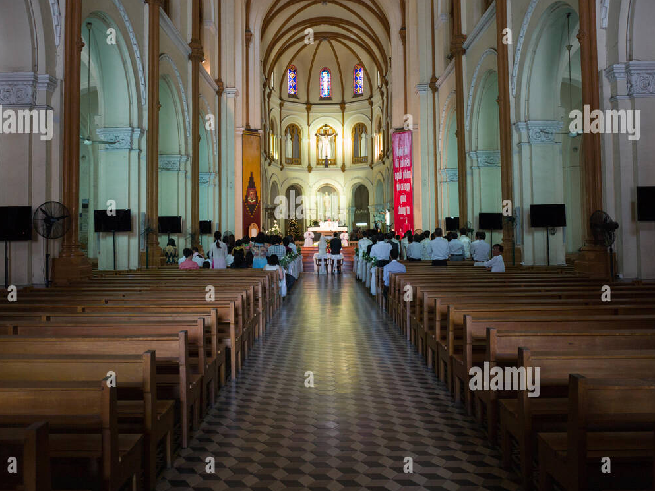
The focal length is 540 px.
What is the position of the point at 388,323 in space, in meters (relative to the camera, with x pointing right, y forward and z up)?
(0.97, 8.75, -1.27)

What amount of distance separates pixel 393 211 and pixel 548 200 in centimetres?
1870

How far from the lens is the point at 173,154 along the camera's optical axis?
14.8 m

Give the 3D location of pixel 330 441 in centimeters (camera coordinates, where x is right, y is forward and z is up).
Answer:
(2, 367, -133)

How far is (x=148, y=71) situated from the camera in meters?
11.6

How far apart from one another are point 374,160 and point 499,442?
3637 centimetres

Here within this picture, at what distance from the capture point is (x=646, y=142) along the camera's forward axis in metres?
7.55

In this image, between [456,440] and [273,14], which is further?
[273,14]

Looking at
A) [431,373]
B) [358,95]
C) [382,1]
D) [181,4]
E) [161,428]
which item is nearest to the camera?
[161,428]

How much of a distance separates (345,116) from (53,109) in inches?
1376

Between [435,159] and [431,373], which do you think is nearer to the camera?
[431,373]

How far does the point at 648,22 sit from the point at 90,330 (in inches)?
315

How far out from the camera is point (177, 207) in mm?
14658

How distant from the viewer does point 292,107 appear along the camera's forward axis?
40565mm

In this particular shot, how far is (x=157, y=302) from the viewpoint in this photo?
16.5 feet

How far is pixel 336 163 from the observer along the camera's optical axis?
136 feet

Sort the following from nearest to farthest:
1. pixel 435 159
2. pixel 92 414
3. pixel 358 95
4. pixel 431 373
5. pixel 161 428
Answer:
pixel 92 414, pixel 161 428, pixel 431 373, pixel 435 159, pixel 358 95

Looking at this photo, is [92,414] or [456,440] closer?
[92,414]

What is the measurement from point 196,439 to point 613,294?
4291 millimetres

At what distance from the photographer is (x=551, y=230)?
11.1 m

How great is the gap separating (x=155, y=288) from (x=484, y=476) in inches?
178

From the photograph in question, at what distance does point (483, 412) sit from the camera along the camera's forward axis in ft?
13.3

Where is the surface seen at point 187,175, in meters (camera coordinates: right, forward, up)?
(-3.98, 15.10, 1.98)
